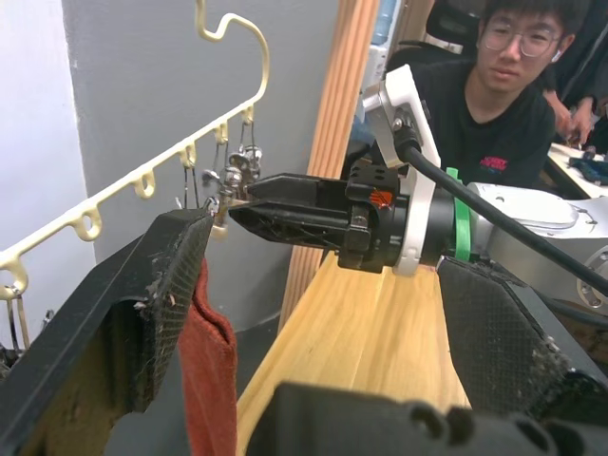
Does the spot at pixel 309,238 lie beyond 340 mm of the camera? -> No
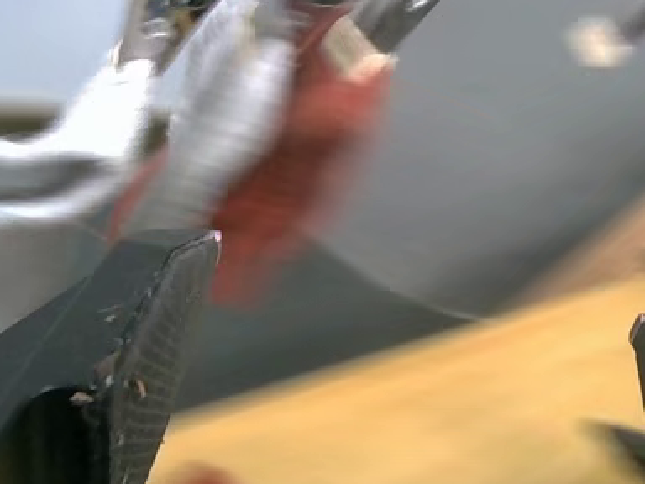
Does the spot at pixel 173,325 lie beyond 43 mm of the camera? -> Yes
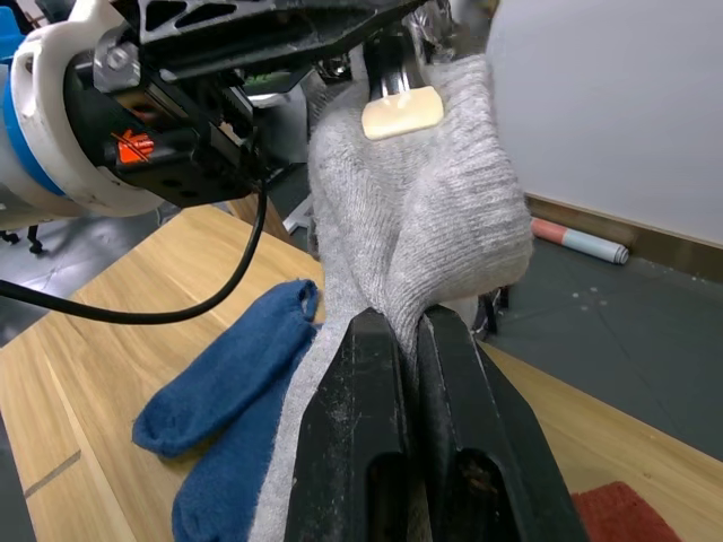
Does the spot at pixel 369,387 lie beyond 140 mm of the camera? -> No
